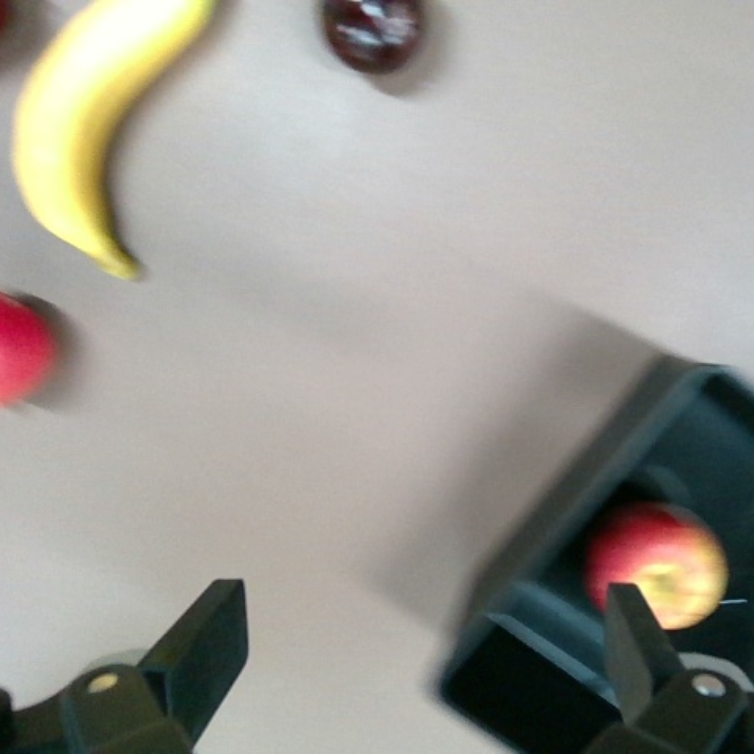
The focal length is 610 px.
With respect to the apple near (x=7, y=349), is the glossy red fruit near (x=373, y=35) on the right or the left as seen in the photo?
1. right
2. left
1
The glossy red fruit near (x=373, y=35) remains still. In the picture, must the apple travel down or up to get to it?
1. down
2. up
2
